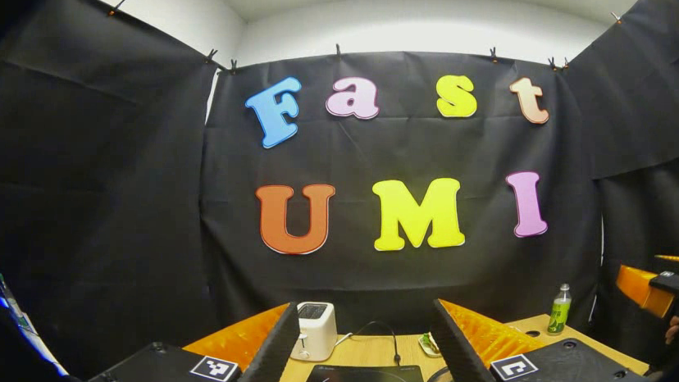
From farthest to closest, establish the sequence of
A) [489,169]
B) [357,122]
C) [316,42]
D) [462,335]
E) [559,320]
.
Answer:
1. [316,42]
2. [357,122]
3. [489,169]
4. [559,320]
5. [462,335]

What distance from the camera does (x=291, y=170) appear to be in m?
1.036

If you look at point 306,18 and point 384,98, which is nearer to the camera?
point 384,98

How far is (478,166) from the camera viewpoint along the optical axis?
37.03 inches

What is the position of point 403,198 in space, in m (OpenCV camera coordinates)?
(0.242, 0.034, 0.966)

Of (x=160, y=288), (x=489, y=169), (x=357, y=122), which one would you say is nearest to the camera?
(x=160, y=288)

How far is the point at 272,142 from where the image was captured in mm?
1068

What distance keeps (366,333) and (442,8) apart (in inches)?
101.43

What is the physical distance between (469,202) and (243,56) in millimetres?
2153

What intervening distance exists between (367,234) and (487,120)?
0.768 metres

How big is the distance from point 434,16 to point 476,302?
2.204 meters

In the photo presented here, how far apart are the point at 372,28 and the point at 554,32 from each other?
1549 millimetres

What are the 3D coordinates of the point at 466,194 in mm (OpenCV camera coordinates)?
(486, 17, 926)

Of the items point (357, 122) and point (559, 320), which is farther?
point (357, 122)

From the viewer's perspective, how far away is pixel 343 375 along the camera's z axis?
19.55 inches

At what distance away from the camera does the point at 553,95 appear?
36.73 inches

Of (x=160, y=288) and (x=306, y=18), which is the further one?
(x=306, y=18)

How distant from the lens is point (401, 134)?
102.8 cm

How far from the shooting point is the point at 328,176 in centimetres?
102.2

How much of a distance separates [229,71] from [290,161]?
28.59 inches

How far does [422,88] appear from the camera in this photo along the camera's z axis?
1.068m

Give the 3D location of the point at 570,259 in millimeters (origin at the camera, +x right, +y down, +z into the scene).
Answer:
(891, 313, 694)

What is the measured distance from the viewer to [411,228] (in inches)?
36.84
